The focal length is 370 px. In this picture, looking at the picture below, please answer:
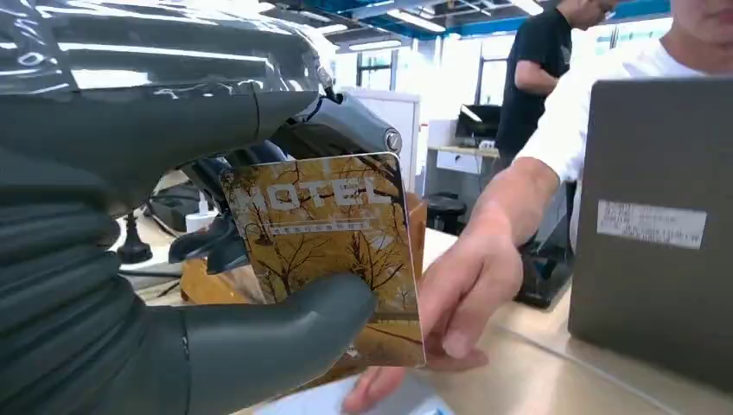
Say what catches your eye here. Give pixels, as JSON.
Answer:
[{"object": "hotel key card", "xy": [333, 251]}]

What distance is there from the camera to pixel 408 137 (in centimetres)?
66.2
